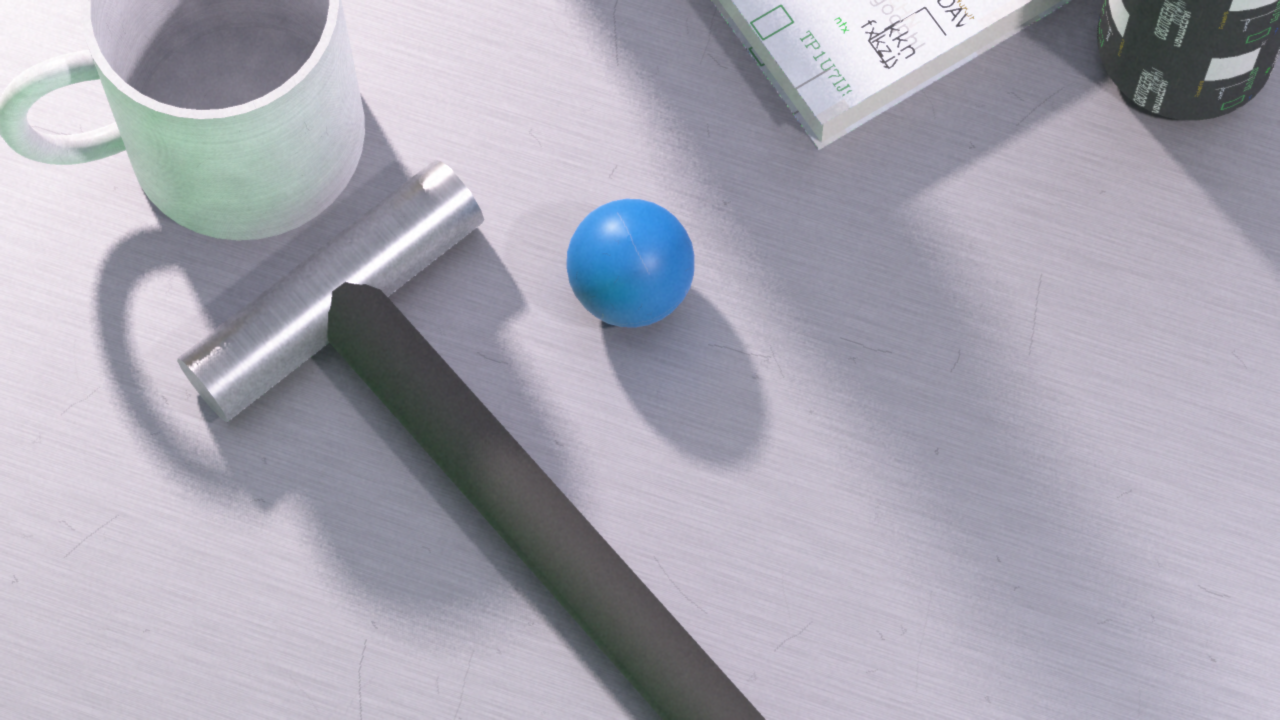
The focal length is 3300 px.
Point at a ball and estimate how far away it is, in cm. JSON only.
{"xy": [630, 263], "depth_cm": 107.7}
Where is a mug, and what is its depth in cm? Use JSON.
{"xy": [211, 66], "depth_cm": 114.4}
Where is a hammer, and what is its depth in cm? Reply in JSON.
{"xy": [455, 428], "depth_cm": 107.4}
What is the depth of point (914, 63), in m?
1.124
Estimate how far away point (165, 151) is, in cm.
106.5
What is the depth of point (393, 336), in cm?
108.5
